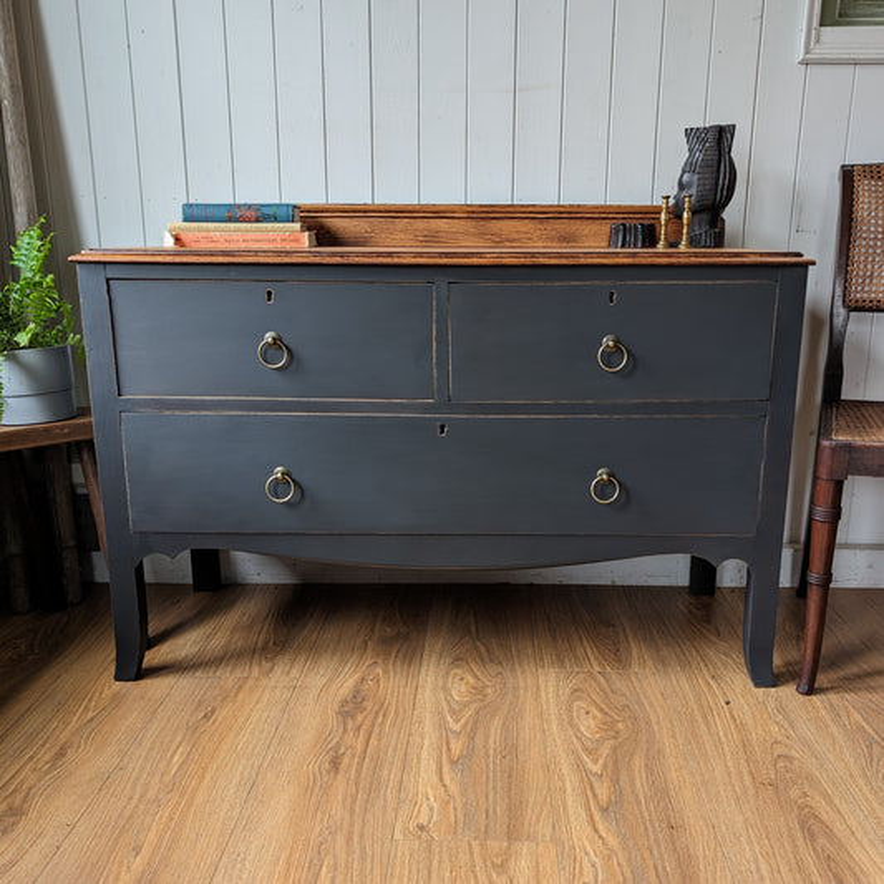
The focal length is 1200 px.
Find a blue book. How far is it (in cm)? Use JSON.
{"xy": [239, 211], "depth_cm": 193.4}
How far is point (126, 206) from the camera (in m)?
2.163
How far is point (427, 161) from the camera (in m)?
2.122
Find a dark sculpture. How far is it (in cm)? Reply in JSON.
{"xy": [707, 183], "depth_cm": 193.1}
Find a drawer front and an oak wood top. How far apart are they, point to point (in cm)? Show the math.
Drawer front: pixel (446, 473), depth ≈ 181.4 cm
Oak wood top: pixel (445, 256), depth ≈ 174.1 cm
Offset in the image plane ≈ 31.7 cm
Depth offset = 181.4 − 174.1 = 7.3 cm
Total distance = √(offset in the image plane² + depth offset²) = √(31.7² + 7.3²) = 32.5 cm
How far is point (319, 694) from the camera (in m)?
1.886
